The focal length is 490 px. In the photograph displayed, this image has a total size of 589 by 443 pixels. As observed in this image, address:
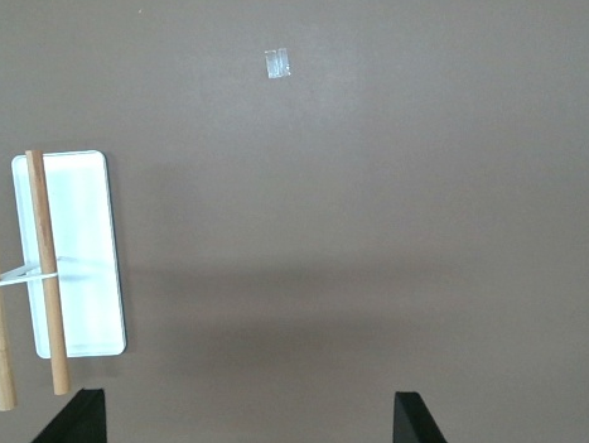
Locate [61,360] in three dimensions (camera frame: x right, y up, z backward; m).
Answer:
(-0.230, -0.137, -0.474)

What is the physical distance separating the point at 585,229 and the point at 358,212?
10.16 inches

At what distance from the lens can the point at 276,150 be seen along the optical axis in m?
0.546

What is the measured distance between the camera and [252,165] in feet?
1.799

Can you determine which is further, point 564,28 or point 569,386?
point 569,386

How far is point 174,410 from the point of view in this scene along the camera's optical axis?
1.928ft

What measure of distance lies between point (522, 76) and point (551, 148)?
3.39 inches

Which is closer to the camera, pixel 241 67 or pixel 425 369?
pixel 241 67

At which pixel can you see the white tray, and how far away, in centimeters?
(83, 274), 56.2 centimeters

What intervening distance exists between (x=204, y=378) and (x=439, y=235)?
322mm

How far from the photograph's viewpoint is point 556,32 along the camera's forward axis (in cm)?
52.9

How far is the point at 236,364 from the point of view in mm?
580

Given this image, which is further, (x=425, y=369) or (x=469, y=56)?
(x=425, y=369)

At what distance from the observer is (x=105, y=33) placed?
20.82 inches

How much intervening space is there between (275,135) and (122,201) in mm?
190

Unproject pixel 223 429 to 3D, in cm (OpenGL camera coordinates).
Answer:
(-8.6, -25.2, -59.1)

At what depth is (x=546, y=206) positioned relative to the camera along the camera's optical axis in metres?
0.555

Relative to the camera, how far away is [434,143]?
54.5 centimetres
